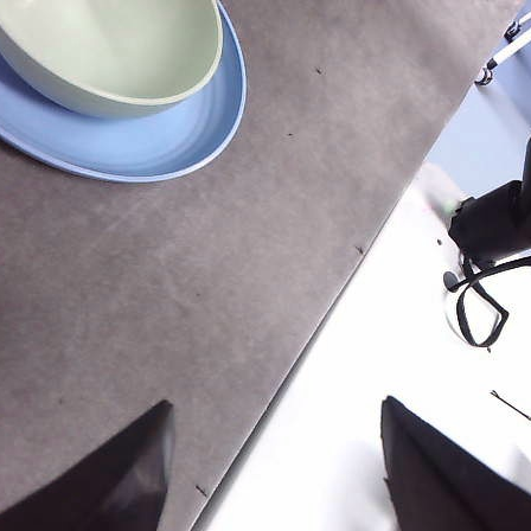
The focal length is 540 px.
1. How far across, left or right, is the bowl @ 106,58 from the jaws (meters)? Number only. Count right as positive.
-0.112
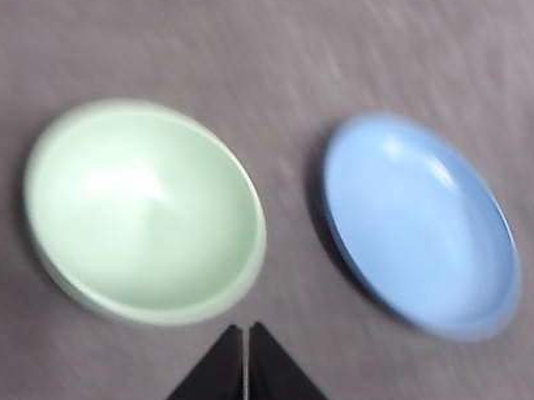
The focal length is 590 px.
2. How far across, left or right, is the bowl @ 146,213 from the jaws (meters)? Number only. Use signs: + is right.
-0.065
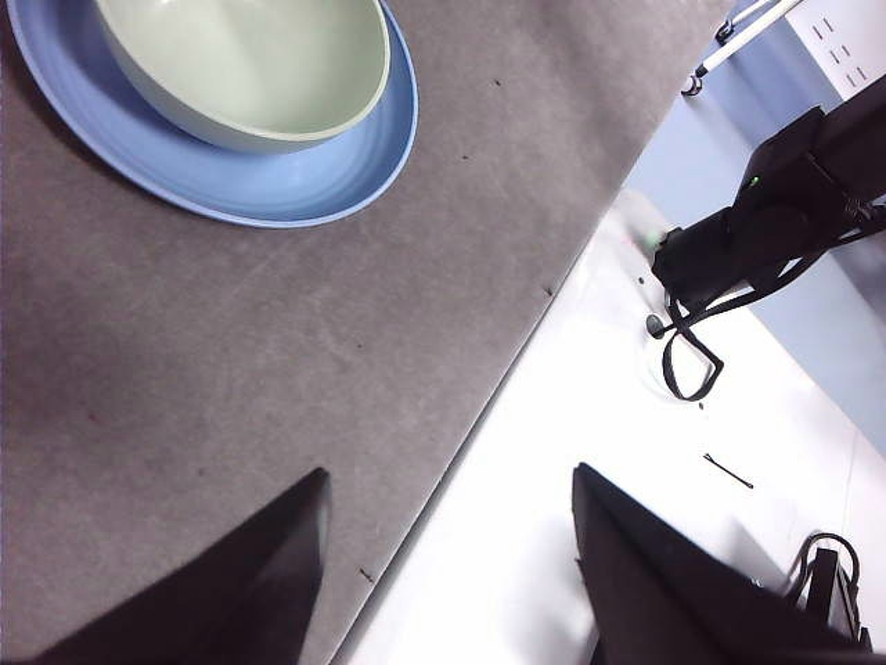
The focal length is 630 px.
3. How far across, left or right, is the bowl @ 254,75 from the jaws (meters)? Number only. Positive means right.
-0.110
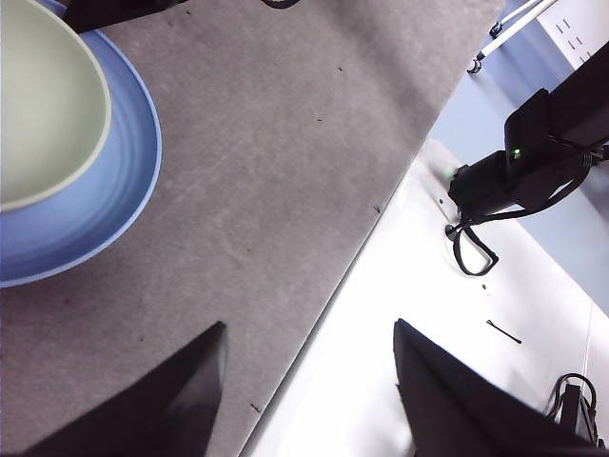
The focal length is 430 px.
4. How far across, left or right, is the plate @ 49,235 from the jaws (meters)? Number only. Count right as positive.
-0.145
